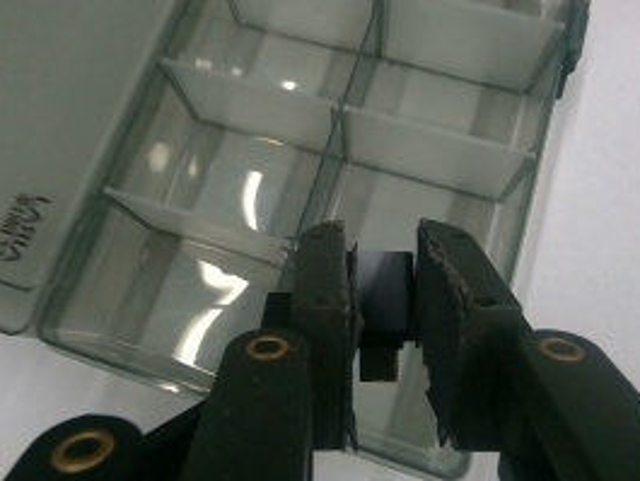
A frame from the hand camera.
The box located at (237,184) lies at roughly 209 millimeters from the camera.
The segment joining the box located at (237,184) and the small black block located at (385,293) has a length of 130 millimeters.
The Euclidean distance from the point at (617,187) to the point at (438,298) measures 154 millimeters.
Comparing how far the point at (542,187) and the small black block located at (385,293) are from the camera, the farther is the point at (542,187).
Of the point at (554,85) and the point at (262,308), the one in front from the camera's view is the point at (554,85).
